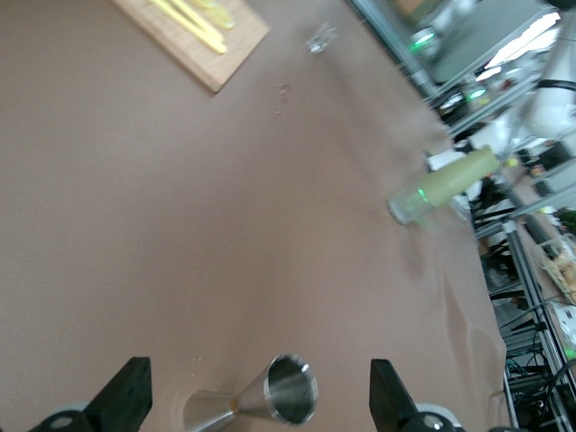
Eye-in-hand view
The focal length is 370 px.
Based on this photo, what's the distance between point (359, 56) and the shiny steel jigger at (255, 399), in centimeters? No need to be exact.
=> Around 131 cm.
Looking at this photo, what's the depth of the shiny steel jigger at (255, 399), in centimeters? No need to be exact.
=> 26 cm from the camera.
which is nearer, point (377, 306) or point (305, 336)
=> That's point (305, 336).
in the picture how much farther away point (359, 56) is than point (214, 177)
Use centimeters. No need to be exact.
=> 85 cm more distance.
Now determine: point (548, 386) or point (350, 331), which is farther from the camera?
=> The farther one is point (548, 386).
